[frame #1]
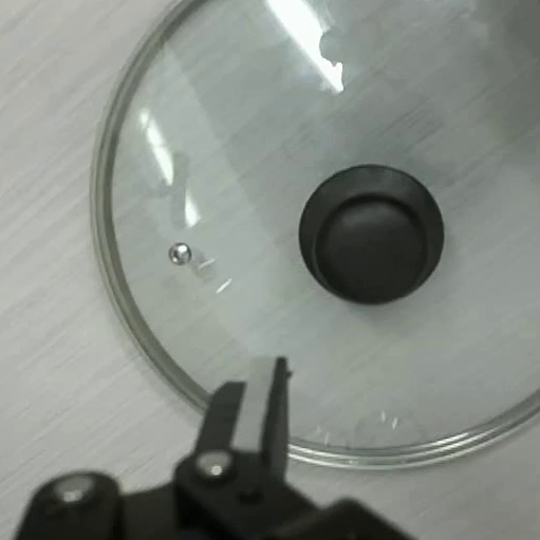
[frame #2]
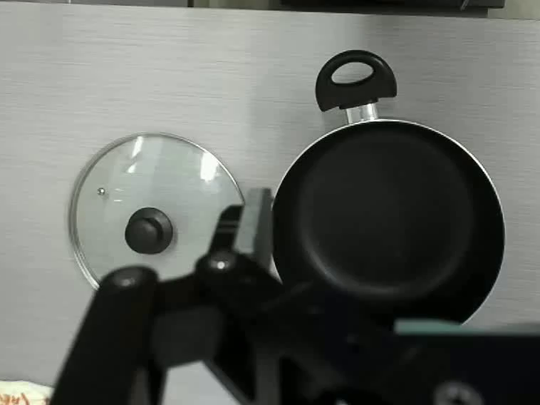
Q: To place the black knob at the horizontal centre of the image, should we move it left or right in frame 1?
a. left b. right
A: a
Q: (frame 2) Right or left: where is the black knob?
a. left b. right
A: a
